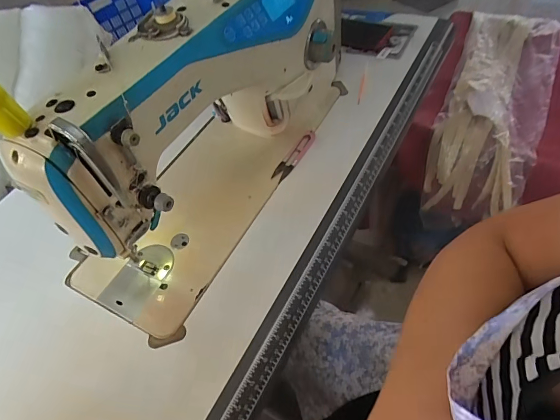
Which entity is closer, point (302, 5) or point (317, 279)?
point (317, 279)

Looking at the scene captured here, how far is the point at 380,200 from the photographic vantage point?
109.1 centimetres

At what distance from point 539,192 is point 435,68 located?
0.35 meters

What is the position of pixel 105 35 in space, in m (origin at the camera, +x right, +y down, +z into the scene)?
(-0.433, -0.434, 0.970)

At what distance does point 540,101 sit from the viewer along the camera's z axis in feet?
2.65

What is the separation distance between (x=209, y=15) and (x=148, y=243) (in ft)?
0.94

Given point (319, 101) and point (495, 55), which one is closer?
point (319, 101)

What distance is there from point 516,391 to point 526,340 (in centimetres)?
3.2

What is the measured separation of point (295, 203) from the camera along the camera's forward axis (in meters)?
0.54

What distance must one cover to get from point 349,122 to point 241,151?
0.580 ft

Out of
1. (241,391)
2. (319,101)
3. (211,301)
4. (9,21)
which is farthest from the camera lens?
(9,21)

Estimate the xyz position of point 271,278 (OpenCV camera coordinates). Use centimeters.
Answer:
(-1.0, 8.3, 47.1)

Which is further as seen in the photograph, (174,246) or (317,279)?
(174,246)

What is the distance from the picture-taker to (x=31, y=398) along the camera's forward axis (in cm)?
40.5

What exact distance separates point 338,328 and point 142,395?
0.29m

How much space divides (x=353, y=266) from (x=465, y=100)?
0.56 m

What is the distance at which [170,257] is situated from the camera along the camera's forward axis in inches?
19.70

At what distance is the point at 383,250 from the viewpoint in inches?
46.07

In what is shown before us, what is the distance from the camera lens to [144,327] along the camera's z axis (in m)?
0.44

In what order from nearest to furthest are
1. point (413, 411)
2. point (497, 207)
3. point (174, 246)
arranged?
point (413, 411), point (174, 246), point (497, 207)

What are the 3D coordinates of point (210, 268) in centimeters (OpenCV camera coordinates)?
(-8.5, 7.2, 47.8)

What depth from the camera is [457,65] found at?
0.87 meters

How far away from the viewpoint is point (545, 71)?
2.705ft
